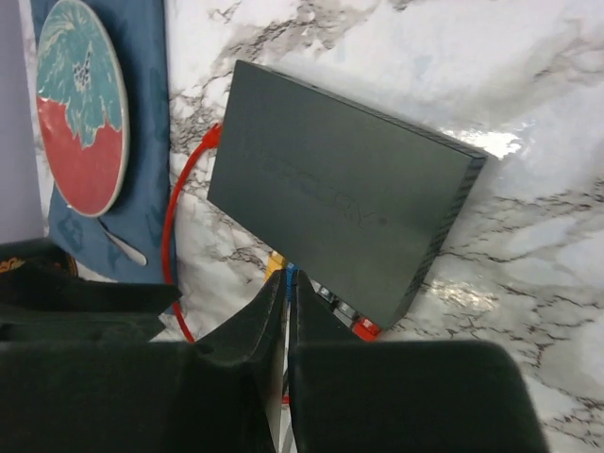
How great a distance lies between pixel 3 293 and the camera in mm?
260

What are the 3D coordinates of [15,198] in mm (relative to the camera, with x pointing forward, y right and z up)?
(576, -455, 47)

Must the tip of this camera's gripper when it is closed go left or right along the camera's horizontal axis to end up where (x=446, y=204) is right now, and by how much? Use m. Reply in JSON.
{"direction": "right", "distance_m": 0.069}

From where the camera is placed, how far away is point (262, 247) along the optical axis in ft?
0.917

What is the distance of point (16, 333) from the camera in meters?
0.216

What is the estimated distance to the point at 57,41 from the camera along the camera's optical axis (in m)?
0.398

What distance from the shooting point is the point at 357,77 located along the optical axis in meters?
0.210

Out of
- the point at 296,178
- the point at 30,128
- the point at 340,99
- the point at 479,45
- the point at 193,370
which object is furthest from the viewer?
the point at 30,128

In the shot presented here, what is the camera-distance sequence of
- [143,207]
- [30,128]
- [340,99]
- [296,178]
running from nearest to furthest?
[340,99] < [296,178] < [143,207] < [30,128]

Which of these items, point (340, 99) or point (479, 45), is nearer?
point (479, 45)

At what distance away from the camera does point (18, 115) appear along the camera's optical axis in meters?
0.554

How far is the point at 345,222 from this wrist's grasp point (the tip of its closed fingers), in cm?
6.2

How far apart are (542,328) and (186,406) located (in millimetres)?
187

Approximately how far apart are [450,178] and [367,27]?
10.1 cm

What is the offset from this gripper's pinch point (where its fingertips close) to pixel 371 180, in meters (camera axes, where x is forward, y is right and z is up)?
(0.037, 0.040, 0.044)

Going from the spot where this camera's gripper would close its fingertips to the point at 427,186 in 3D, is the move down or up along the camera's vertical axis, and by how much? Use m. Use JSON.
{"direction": "up", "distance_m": 0.039}

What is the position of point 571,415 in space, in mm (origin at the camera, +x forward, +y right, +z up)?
(170, 124, -87)

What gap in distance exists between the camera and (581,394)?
0.166m

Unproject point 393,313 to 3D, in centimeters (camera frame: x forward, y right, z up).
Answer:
(19.1, 4.6, -4.4)

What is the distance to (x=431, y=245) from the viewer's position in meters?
0.173

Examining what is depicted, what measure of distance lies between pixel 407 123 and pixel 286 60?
9.7 centimetres

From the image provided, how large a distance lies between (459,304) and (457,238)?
1.39 inches

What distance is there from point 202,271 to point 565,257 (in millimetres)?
270

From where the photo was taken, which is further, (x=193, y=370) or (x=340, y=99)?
(x=340, y=99)

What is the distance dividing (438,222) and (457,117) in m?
0.055

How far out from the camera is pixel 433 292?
20.2cm

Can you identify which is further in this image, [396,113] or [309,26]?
[309,26]
